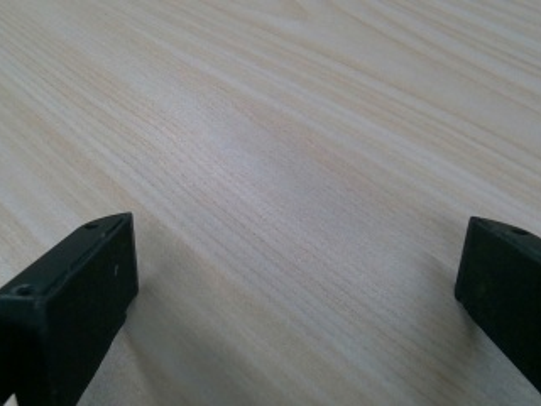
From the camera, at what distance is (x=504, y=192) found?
11.6 centimetres

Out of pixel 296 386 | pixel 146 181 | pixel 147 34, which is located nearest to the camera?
pixel 296 386

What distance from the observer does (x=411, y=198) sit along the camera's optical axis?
0.376 feet

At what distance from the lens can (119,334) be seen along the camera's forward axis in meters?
0.094

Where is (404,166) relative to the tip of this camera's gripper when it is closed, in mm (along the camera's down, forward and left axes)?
(-18, 7, -38)

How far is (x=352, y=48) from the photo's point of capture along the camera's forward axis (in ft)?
0.478

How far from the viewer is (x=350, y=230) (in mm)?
109

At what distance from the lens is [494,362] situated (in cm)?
9.3

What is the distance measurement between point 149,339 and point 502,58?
6.33 inches

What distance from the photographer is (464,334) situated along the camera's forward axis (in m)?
0.096

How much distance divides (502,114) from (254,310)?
11.0cm

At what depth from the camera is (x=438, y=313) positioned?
0.098 meters

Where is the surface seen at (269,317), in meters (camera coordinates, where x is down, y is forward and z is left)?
(0.030, 0.097, 0.000)

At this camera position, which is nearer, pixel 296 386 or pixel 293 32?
pixel 296 386

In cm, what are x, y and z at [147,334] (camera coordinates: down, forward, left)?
(3.4, 9.4, 3.2)

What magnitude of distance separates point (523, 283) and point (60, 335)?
80mm

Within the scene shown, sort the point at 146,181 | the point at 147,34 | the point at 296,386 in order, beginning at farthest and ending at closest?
the point at 147,34 > the point at 146,181 > the point at 296,386

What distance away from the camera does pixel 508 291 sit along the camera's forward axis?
0.072m

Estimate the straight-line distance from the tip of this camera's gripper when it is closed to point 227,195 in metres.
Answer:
0.021

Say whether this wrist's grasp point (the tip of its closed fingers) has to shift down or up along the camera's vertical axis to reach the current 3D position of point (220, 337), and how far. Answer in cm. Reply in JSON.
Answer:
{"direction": "down", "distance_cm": 2.8}

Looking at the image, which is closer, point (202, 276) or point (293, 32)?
point (202, 276)

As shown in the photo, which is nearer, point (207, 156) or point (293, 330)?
point (293, 330)

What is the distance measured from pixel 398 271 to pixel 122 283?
72 millimetres

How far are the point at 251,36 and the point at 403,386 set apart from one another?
0.433 feet

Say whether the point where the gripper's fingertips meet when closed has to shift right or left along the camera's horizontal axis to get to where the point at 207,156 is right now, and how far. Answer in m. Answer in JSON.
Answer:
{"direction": "left", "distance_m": 0.026}

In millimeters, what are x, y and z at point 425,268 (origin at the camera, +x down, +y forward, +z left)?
(18, 104, -43)

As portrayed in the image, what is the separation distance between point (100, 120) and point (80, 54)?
3.7cm
